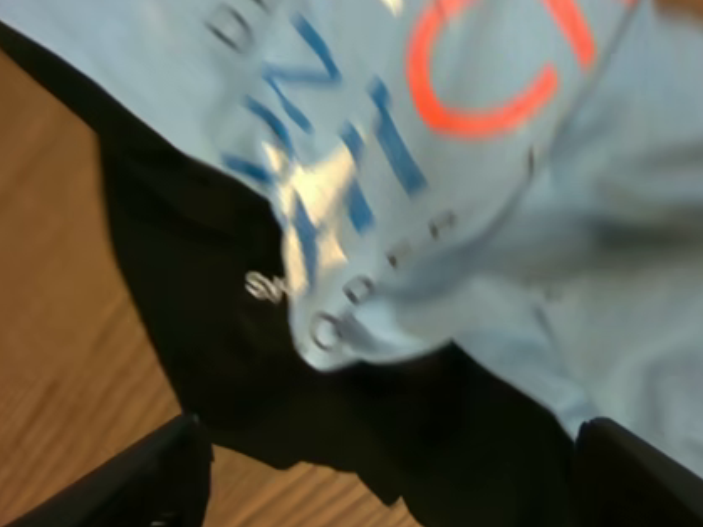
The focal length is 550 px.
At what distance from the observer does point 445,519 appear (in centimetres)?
22.4

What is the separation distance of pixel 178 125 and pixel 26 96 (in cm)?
10.8

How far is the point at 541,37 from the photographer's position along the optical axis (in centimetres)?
18.9

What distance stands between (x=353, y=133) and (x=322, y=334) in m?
0.07

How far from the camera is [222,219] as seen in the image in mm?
243

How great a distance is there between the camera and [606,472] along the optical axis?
8.1 centimetres

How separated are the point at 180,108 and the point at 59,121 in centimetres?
8.9

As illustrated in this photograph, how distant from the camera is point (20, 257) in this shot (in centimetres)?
29.6

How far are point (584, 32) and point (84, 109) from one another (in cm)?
22.3

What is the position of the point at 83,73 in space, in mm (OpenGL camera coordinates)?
(-116, 83, -242)

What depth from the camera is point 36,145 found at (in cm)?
28.4

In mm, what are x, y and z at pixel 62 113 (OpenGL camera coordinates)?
(-142, 75, -277)

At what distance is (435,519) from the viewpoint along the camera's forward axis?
8.85 inches

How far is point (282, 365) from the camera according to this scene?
23.9 cm

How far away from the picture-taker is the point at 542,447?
0.713 ft

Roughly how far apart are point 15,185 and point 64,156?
34mm

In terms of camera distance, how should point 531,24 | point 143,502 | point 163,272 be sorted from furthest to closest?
point 163,272 → point 531,24 → point 143,502

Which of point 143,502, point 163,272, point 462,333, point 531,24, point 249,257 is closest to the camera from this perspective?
point 143,502

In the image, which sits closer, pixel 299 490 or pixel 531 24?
pixel 531 24

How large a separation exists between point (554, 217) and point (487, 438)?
0.09 m

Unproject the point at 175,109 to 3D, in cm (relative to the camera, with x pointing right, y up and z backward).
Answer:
(-7.3, 6.4, -23.0)

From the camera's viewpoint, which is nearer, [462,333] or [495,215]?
[495,215]

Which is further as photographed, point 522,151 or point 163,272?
point 163,272
